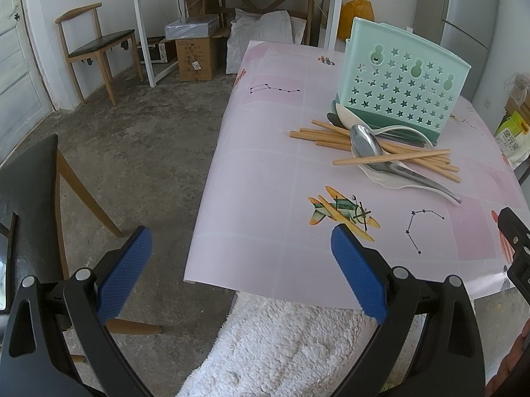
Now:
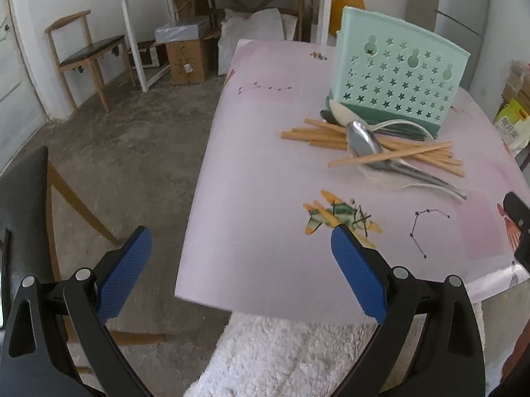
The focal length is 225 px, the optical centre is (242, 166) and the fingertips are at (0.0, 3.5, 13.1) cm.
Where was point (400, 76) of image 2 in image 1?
[403, 85]
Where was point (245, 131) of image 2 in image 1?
[255, 130]
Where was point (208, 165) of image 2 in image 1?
[217, 162]
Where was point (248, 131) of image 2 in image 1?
[257, 130]
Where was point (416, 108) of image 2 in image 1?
[417, 115]
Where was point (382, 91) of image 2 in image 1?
[386, 97]
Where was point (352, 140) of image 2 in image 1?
[356, 142]
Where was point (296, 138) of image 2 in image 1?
[303, 137]
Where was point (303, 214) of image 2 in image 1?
[308, 206]
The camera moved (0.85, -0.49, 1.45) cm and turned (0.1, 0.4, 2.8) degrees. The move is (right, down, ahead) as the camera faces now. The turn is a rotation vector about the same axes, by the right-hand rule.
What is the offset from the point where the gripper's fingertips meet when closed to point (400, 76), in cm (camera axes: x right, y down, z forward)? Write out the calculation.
Same point in image 1: (403, 85)
Lens distortion: too large to triangulate
Estimated depth ~ 19.4 cm
Right of the camera ~ 18.0 cm
Down from the camera ~ -10.2 cm
Offset = (right, down, depth) - fingertips = (18.0, -10.2, 19.4) - (0.0, 3.5, 13.1) = (18.0, -13.7, 6.3) cm
Between the fingers? no
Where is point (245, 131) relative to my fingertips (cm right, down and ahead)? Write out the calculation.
Same point in image 1: (255, 130)
Lens distortion: small
Corrected for the turn = (255, 130) rotated by (-0.1, -0.4, -2.8) degrees = (252, 130)
Disparity in x = 252 - 245 = 7 px, too small to triangulate
Estimated depth ~ 22.8 cm
Right of the camera = (x - centre x) * depth / focal length = (245 - 242) * 22.8 / 225 = 0.3 cm
Down from the camera = (y - centre y) * depth / focal length = (131 - 166) * 22.8 / 225 = -3.5 cm
Offset = (right, down, depth) - fingertips = (0.3, -3.5, 22.8) - (0.0, 3.5, 13.1) = (0.3, -7.0, 9.7) cm
Between the fingers? no
